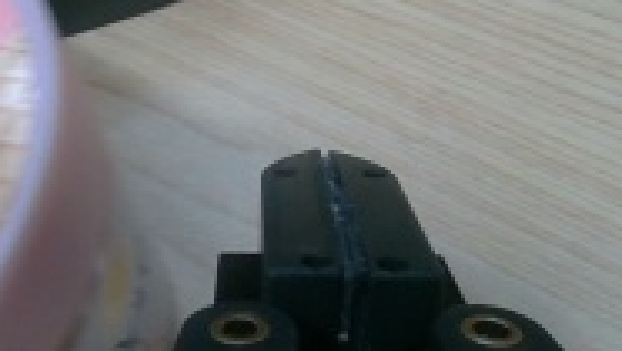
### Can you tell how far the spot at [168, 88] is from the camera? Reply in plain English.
Approximately 17.0 centimeters.

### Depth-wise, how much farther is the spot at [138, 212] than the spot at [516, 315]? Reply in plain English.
The gap is 7.4 centimeters.

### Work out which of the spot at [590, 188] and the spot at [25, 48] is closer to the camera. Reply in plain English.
That would be the spot at [25, 48].

